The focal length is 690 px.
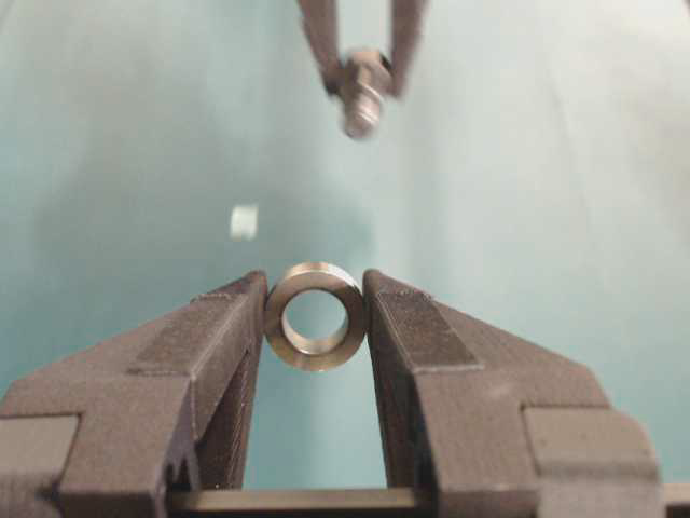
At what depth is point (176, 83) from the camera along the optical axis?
0.354m

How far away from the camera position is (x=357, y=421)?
258 mm

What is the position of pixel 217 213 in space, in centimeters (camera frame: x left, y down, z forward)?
(5.2, -1.9, 31.1)

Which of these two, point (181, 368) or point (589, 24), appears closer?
point (181, 368)

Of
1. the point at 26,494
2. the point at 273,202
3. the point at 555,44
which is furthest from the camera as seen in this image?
the point at 555,44

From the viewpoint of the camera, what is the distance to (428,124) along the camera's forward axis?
36.4cm

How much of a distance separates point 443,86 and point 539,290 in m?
0.135

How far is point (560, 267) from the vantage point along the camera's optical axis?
0.322 m

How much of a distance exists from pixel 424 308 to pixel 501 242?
220mm

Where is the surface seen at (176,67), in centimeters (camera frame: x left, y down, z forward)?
(8.2, -9.8, 36.1)

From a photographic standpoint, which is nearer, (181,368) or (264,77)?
(181,368)

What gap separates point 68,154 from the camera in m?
0.317

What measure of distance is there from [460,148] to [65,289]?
0.205 meters

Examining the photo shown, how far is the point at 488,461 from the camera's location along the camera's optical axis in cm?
6.8

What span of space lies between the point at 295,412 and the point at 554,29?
30.8 cm

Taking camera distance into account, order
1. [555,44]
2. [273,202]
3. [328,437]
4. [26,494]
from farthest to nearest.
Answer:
[555,44] > [273,202] > [328,437] > [26,494]

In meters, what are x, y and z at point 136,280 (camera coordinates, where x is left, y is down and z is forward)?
(0.081, 0.011, 0.285)

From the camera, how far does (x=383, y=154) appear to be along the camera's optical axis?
13.60 inches

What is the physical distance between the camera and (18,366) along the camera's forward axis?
255mm

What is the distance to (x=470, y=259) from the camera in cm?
31.7

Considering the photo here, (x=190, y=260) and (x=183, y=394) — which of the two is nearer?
(x=183, y=394)
